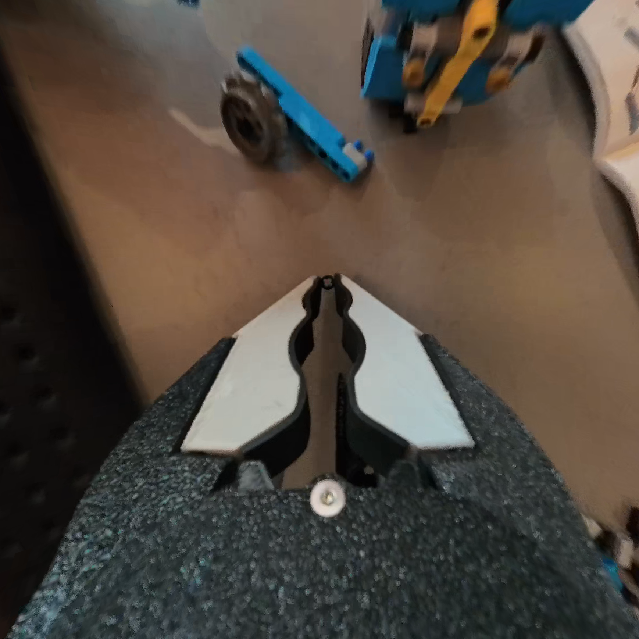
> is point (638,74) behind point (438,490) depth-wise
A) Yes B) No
A
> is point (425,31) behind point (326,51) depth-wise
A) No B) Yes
A
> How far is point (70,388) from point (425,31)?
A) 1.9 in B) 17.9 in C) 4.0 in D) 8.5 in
D
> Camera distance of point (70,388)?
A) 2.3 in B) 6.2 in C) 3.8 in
B
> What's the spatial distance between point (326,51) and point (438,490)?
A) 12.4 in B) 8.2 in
B
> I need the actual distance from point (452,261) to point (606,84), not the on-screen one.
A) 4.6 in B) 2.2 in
A
